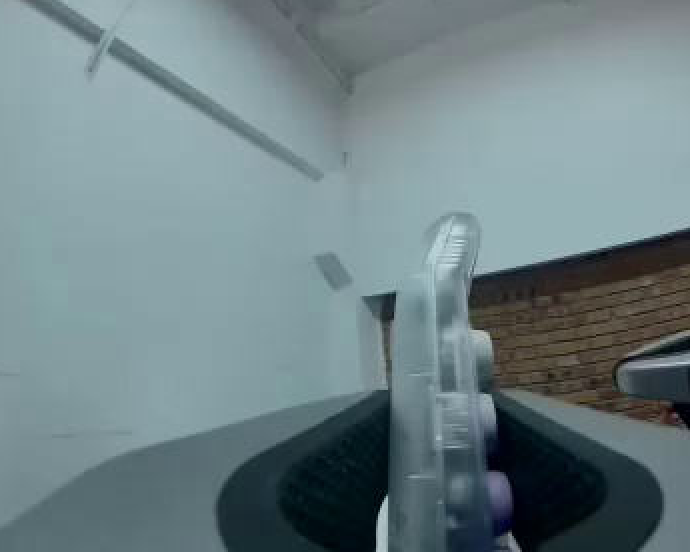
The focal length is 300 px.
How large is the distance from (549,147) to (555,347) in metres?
1.117

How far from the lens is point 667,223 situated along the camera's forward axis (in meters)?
0.888

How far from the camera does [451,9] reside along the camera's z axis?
5.285 feet

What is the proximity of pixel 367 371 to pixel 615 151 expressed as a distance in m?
1.893

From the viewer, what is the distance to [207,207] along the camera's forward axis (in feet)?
4.420

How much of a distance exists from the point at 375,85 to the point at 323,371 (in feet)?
6.996

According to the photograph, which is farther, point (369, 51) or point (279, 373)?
point (369, 51)

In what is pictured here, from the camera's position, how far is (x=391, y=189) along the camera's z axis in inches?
74.07

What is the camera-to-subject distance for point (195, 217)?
129.4cm

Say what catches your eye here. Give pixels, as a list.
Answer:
- calculator [447,427]

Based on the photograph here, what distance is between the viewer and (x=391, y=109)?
201.4cm

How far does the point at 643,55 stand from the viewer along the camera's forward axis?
95.2 centimetres

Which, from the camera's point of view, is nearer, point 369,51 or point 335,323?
point 335,323

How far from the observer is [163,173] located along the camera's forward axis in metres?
1.190

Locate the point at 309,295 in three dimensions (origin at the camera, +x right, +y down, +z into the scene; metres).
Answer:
(-0.205, 0.108, 1.766)

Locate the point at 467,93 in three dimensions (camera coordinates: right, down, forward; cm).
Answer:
(74.7, -122.2, 166.3)

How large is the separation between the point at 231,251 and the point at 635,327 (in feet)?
6.580
